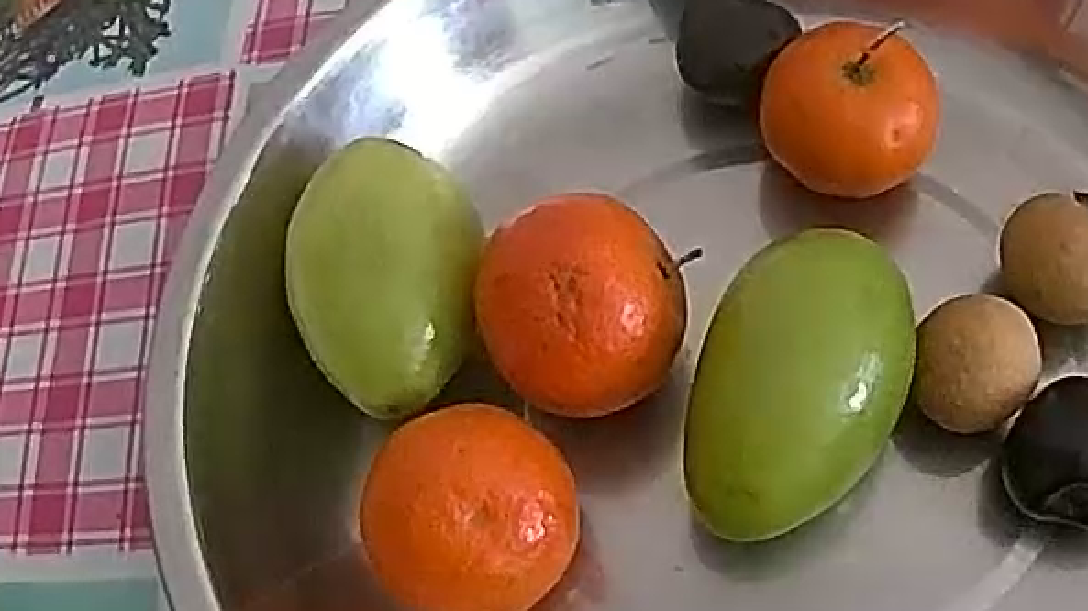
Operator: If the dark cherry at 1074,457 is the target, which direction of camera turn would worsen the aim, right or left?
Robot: Left
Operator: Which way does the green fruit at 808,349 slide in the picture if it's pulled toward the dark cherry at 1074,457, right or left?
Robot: Right
